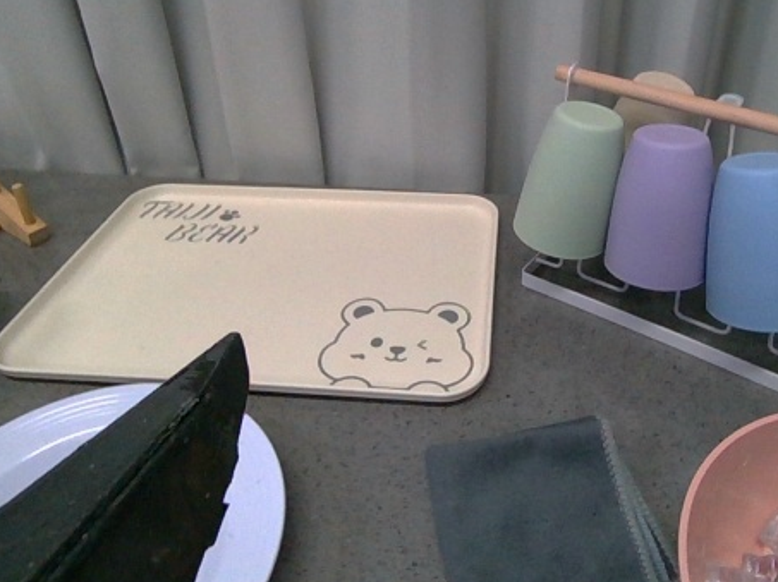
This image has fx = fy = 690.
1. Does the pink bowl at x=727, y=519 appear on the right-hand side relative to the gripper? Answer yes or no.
yes
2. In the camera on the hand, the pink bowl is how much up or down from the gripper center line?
0.240 m down
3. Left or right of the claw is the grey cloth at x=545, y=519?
right
